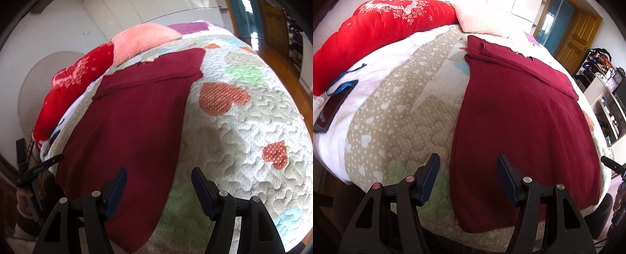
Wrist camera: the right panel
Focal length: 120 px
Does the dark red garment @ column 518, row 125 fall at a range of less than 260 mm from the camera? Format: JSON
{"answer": true}

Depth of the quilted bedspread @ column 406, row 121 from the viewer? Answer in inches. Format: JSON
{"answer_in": 6.2}

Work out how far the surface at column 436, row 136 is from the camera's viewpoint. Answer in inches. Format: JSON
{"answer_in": 6.3}

